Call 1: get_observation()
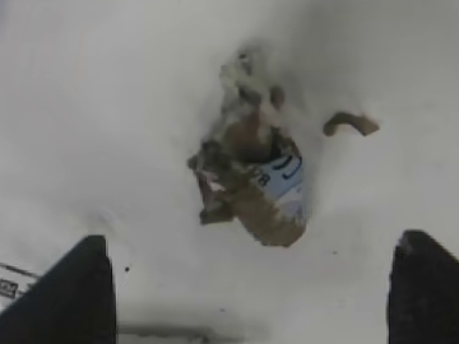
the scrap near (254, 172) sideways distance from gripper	Right: 0.2 centimetres
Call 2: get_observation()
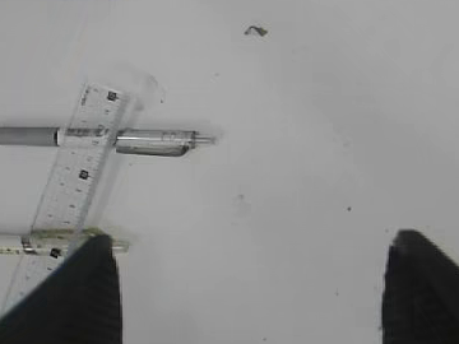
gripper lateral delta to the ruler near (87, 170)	Left: 9.2 centimetres
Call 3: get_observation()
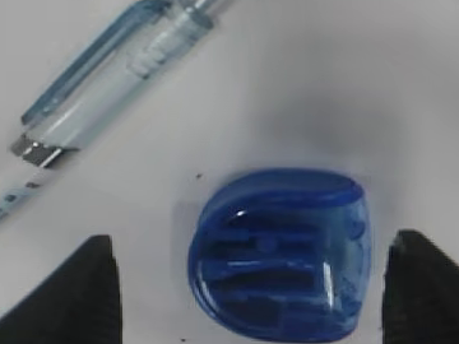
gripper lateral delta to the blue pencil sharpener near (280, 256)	Right: 0.7 centimetres
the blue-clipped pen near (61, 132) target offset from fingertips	Left: 4.2 centimetres / up: 1.2 centimetres / forward: 3.0 centimetres
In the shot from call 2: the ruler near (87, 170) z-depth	37.7 centimetres
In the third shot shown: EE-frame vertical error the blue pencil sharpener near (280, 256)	Down: 1.1 centimetres
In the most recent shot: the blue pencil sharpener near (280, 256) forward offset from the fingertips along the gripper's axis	1.3 centimetres
